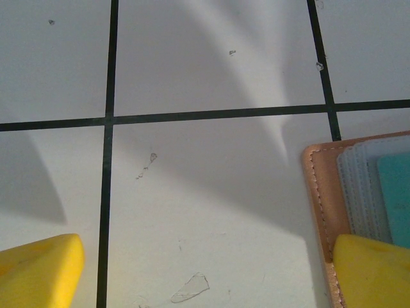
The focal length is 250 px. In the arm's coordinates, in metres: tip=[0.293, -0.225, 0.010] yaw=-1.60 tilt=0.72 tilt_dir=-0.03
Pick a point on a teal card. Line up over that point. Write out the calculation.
Teal card: at (396, 198)
Spot straight below the gripper: (207, 246)
Error right in the image ≈ 0.069 m
Error up in the image ≈ 0.017 m
Image right, in the arm's axes = (cos(yaw), sin(yaw)) = (cos(-1.60), sin(-1.60)) = (-0.029, -1.000)
Image up, in the arm's axes = (-sin(yaw), cos(yaw)) = (1.000, -0.029)
Move = error right · image right + error up · image up = 0.069 · (-0.029, -1.000) + 0.017 · (1.000, -0.029) = (0.015, -0.069) m
Target = tip + move = (0.293, -0.225) + (0.015, -0.069) = (0.308, -0.294) m
Distance to move = √(0.015² + (-0.069)²) = 0.071 m
Lined up already (within 0.02 m)? 0.071 ≥ 0.02, so no
